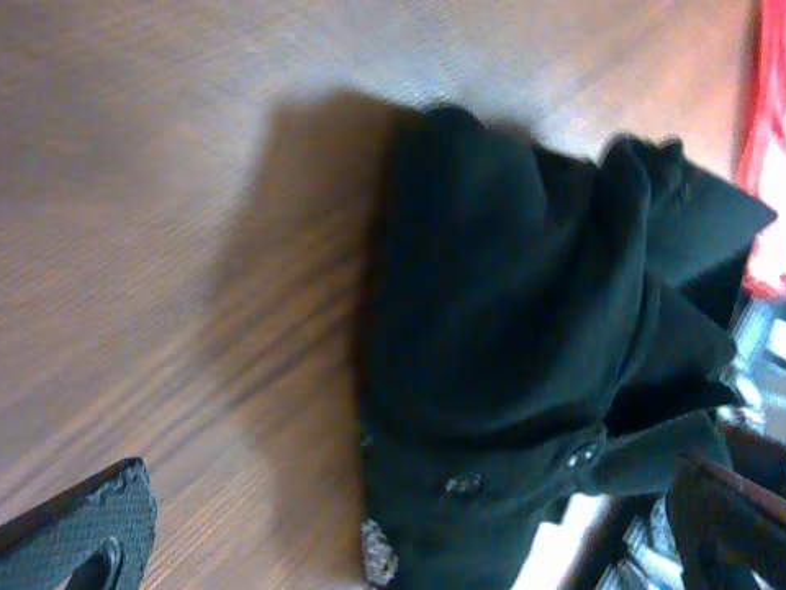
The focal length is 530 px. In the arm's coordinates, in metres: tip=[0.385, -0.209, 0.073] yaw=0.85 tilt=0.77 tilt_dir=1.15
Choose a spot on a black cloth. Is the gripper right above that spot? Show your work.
Black cloth: at (537, 325)
Going straight down, the gripper lands at: (215, 357)
Gap right in the picture ≈ 0.074 m
Gap up in the picture ≈ 0.009 m
Picture right, in the arm's axes = (cos(yaw), sin(yaw)) = (cos(0.85), sin(0.85)) = (0.660, 0.751)
Picture up, in the arm's axes = (-sin(yaw), cos(yaw)) = (-0.751, 0.660)
Move = gap right × picture right + gap up × picture up = 0.074 × (0.660, 0.751) + 0.009 × (-0.751, 0.660) = (0.042, 0.062) m
New position = tip + move = (0.385, -0.209) + (0.042, 0.062) = (0.427, -0.147) m
Distance to move = √(0.042² + 0.062²) = 0.075 m
Lined up (within 0.02 m)? 0.075 ≥ 0.02, so no
